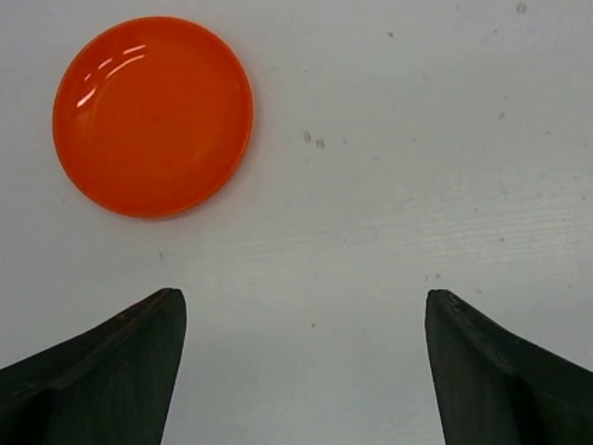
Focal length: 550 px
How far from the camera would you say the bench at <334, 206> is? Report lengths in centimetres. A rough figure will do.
39
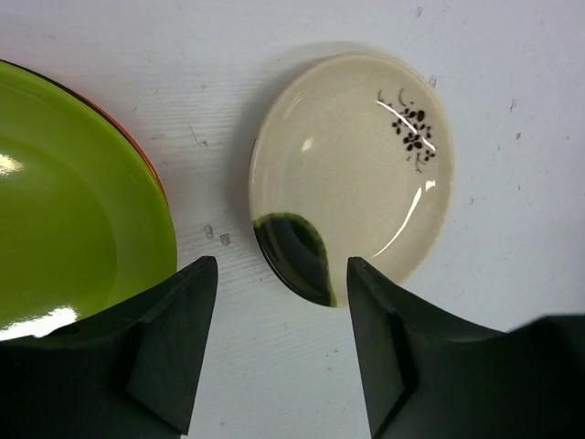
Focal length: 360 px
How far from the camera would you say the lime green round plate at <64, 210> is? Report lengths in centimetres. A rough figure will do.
15
